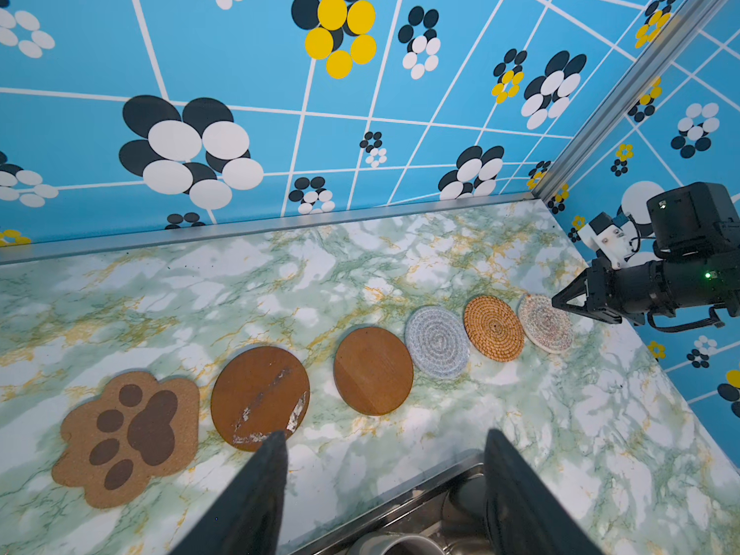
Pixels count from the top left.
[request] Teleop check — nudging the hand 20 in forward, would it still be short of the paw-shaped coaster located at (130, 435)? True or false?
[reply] false
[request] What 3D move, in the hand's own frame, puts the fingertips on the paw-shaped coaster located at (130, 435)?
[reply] 10.1 in to the left, 8.6 in down and 6.7 in forward
